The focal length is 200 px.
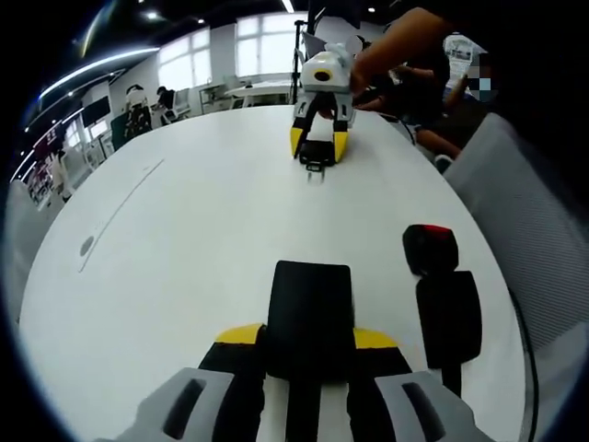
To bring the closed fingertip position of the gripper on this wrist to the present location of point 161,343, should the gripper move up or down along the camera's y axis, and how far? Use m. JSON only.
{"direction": "down", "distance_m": 0.026}

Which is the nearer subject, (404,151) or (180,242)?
(180,242)

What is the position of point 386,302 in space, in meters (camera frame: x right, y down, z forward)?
(0.064, 0.052, 0.136)

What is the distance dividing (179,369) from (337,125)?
1.106 ft

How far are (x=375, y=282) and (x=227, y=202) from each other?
177 mm

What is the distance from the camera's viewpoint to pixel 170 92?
8.021 ft

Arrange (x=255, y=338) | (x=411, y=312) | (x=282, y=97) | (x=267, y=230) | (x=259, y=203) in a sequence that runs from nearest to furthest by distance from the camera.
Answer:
(x=255, y=338)
(x=411, y=312)
(x=267, y=230)
(x=259, y=203)
(x=282, y=97)

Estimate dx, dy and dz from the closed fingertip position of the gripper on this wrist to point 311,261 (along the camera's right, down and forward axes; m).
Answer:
(0.003, -0.037, 0.046)

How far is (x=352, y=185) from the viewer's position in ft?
0.777

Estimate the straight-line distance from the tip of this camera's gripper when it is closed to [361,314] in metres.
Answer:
0.041

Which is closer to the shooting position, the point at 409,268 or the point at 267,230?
the point at 409,268

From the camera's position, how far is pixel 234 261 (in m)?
0.159

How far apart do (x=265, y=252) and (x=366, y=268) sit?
0.287ft

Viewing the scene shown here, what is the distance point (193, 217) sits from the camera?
0.637ft

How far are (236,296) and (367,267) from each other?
10.9 centimetres

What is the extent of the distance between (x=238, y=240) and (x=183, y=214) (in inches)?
3.58

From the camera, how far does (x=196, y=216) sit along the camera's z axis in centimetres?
19.5

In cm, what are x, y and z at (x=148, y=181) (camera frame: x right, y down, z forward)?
(-27.8, -9.6, 25.8)

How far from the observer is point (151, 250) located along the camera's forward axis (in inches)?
6.40

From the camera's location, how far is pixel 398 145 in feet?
1.159

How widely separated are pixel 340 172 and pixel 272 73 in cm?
461.1

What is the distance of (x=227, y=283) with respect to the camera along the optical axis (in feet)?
0.475

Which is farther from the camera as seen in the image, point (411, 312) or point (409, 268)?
point (409, 268)

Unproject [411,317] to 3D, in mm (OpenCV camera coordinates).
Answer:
(84, 64, 126)

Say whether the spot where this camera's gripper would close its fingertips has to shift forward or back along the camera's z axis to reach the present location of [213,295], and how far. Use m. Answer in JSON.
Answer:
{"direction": "forward", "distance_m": 0.021}

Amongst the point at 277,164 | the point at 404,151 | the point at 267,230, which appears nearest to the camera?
the point at 267,230

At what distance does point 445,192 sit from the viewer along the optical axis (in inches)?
9.58
